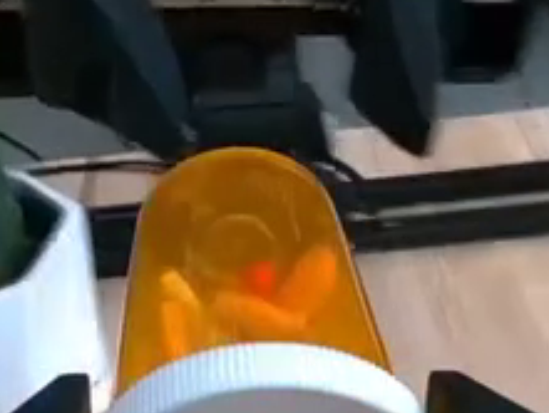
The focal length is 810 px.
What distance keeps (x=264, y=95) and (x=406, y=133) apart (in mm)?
50

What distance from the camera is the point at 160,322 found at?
0.113 meters

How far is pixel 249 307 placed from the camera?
11.3 centimetres

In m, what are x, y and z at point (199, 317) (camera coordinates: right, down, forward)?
(-0.011, 0.016, 0.112)

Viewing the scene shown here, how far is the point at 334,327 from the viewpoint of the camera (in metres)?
0.111

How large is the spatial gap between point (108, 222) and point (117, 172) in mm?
103

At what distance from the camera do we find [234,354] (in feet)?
0.308

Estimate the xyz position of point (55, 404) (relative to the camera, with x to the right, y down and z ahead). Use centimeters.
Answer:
(-2.6, 2.3, 9.1)

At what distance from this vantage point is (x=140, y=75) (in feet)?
0.576

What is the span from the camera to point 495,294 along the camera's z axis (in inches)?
23.62

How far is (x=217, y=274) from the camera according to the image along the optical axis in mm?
121

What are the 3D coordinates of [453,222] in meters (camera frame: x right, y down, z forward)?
(0.138, 0.014, 0.652)

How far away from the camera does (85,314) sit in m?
0.490

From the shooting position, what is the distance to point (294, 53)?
0.216 meters

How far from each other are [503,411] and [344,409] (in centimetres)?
1.8

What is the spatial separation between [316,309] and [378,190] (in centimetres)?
57.5
